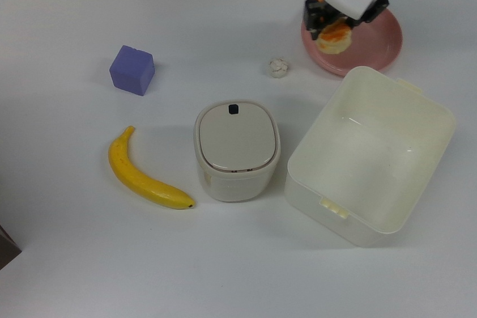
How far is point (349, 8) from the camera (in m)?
0.708
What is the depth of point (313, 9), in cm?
81.3
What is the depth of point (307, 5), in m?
0.827
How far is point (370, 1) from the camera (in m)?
0.703
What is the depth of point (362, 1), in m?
0.702
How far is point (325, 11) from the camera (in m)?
0.854
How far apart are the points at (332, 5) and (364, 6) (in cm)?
11.2
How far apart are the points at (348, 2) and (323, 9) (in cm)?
15.4
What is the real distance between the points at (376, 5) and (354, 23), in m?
0.049
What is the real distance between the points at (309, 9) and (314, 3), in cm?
1.3
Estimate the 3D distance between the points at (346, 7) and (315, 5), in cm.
11.5
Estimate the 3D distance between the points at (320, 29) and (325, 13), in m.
0.030
